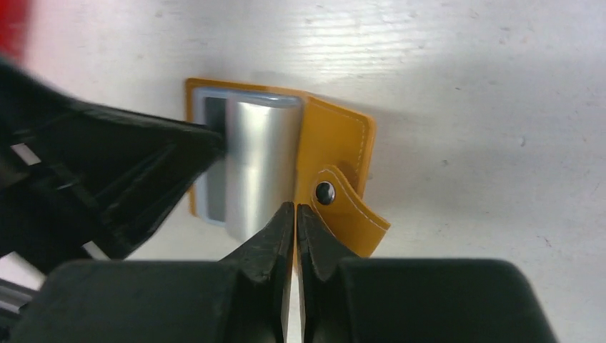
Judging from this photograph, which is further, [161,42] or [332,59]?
[161,42]

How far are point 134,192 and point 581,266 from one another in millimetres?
233

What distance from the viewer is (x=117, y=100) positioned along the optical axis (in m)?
0.242

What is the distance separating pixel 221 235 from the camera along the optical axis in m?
0.246

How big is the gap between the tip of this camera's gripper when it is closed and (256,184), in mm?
45

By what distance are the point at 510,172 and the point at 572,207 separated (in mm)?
35

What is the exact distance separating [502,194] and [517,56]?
0.237ft

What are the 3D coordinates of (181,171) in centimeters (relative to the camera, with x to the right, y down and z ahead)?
(-6.2, 0.0, 16.3)

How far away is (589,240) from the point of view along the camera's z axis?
0.162 meters

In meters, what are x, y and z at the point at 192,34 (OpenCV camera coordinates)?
(-0.072, -0.090, 0.204)

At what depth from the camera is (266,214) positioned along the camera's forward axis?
0.194 m

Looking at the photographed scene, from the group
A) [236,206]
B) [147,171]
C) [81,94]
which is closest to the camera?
[147,171]

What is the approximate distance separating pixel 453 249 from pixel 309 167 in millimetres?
101

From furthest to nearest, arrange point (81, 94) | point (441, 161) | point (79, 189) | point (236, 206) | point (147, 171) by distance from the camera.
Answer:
point (81, 94) > point (236, 206) > point (441, 161) > point (147, 171) > point (79, 189)

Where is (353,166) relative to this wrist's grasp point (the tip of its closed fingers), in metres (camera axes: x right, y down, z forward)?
(0.031, -0.021, 0.013)

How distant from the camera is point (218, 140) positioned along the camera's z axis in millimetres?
180

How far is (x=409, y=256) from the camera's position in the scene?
0.651ft

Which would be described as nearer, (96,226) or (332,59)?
(96,226)

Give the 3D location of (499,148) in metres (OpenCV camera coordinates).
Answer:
(0.106, -0.012, 0.164)

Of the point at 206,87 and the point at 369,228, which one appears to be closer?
the point at 369,228

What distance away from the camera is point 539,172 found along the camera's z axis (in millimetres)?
161

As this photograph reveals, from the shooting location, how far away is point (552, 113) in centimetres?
15.2

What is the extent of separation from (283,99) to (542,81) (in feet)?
0.428

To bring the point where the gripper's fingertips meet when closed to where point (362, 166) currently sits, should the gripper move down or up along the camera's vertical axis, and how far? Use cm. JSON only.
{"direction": "up", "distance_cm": 2.1}

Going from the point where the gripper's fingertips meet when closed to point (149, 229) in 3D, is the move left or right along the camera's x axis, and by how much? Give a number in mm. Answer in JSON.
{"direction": "left", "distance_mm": 67}

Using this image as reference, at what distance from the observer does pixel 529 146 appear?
159mm

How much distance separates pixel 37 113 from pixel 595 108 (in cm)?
23.3
